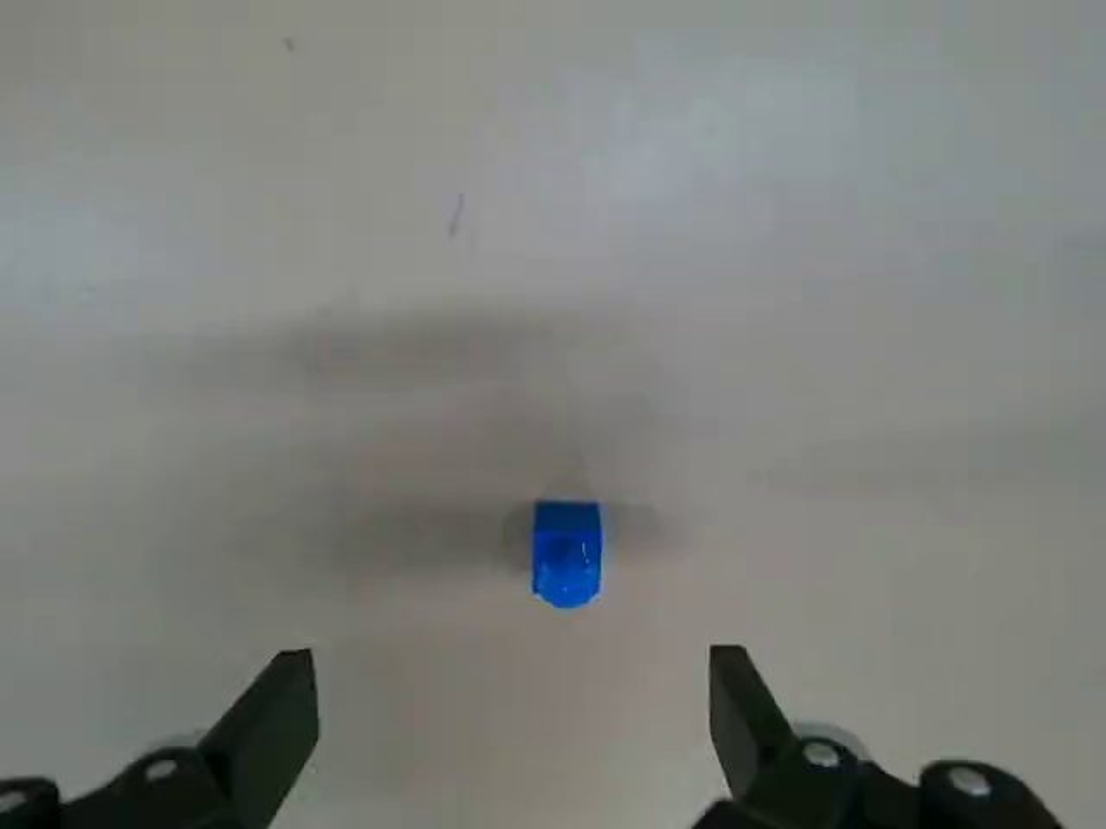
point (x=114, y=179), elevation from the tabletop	0 inches.
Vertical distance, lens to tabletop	12 inches.
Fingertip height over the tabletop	7 inches.
